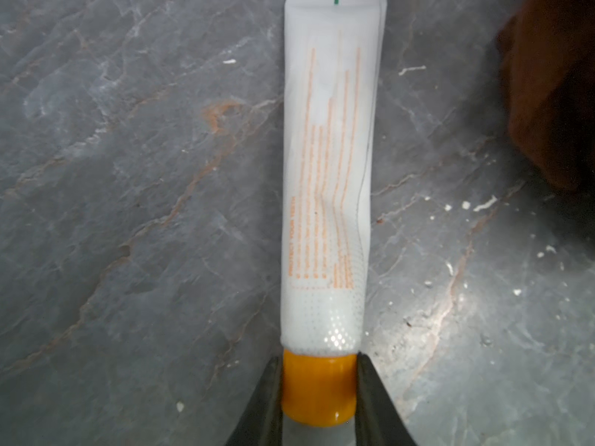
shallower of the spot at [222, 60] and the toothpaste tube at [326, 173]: The toothpaste tube at [326, 173]
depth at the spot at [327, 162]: 3.9 inches
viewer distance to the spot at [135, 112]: 4.8 inches
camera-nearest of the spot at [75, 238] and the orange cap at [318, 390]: The orange cap at [318, 390]
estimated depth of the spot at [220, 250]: 4.5 inches
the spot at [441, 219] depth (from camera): 4.6 inches
